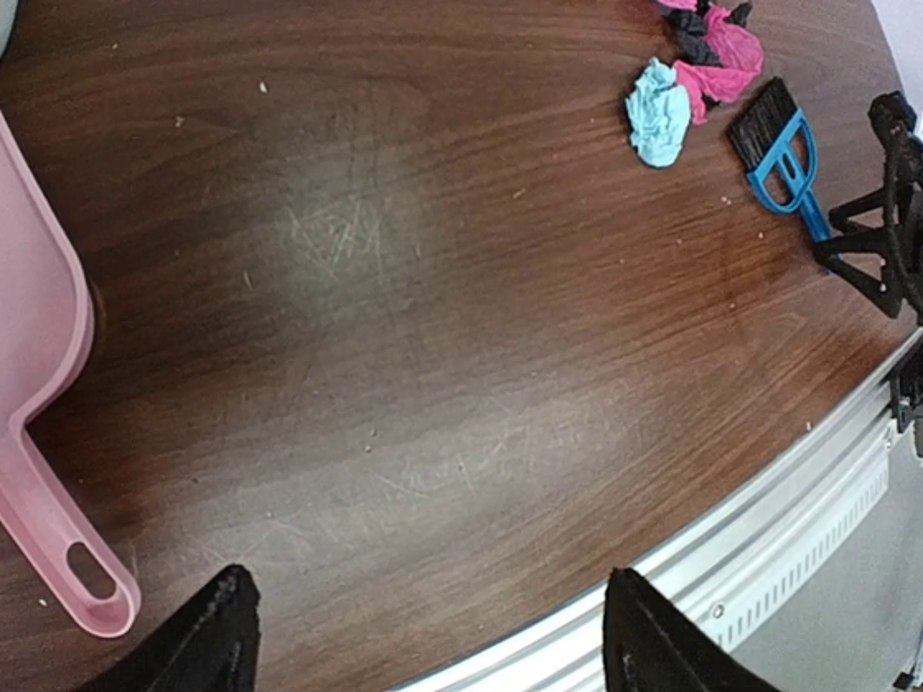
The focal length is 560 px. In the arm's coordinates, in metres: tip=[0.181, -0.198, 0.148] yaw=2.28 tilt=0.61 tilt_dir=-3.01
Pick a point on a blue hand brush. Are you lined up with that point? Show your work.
Blue hand brush: at (763, 132)
Where the gripper would land if lowered straight down: (310, 462)
Offset right in the picture ≈ 0.303 m
Offset up in the picture ≈ 0.199 m
Picture right, in the arm's axes = (cos(yaw), sin(yaw)) = (cos(2.28), sin(2.28)) = (-0.651, 0.759)
Picture up, in the arm's axes = (-sin(yaw), cos(yaw)) = (-0.759, -0.651)
Move = offset right × picture right + offset up × picture up = 0.303 × (-0.651, 0.759) + 0.199 × (-0.759, -0.651) = (-0.348, 0.100) m
New position = tip + move = (0.181, -0.198) + (-0.348, 0.100) = (-0.167, -0.098) m
Length of the move = √((-0.348)² + 0.100²) = 0.362 m
Lined up (within 0.02 m)? 0.362 ≥ 0.02, so no
